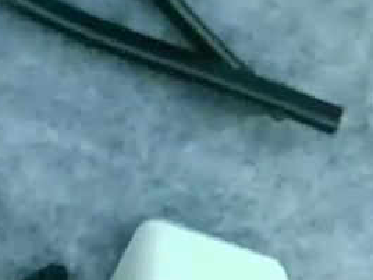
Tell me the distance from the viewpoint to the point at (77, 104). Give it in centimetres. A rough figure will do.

The depth is 10cm.

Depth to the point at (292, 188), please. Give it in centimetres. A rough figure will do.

11cm from the camera.

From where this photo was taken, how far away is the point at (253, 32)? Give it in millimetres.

96mm, roughly.

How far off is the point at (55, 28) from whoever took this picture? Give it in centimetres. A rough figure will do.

Around 9cm.

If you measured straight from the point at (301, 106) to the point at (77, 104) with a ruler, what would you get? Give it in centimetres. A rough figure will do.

3cm

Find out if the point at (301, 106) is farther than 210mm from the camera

no

